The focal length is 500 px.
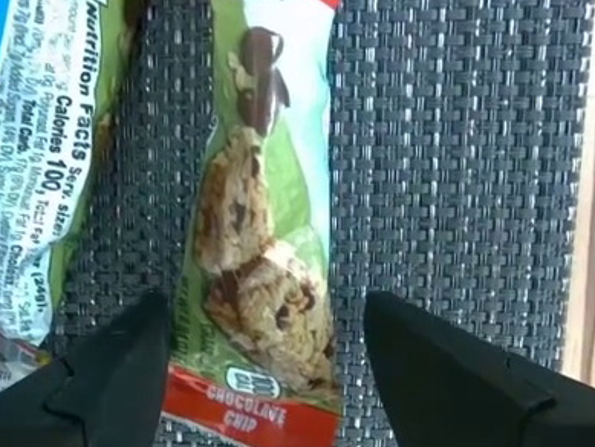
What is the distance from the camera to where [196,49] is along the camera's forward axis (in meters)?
0.110

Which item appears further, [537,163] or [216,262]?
[537,163]

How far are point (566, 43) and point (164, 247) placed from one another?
0.097 meters

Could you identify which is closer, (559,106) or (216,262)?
(216,262)

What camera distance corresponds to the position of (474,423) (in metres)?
0.073

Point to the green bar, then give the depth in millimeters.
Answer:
[257,205], 88 millimeters

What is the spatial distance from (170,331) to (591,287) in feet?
0.304

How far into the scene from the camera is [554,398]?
0.222 feet

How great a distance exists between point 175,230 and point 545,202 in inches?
3.23

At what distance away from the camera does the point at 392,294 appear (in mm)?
107

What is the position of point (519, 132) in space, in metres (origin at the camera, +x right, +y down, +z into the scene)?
(0.047, -0.020, 0.115)

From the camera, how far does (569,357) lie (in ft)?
0.394

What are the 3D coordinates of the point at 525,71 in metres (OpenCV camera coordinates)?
(0.048, -0.032, 0.114)

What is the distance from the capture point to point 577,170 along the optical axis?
0.116 meters

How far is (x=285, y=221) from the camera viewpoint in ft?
0.292

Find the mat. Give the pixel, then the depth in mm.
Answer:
[464, 129], 114 mm

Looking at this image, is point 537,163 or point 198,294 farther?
point 537,163

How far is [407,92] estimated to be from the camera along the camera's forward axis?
0.113m

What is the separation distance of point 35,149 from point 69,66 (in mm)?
16
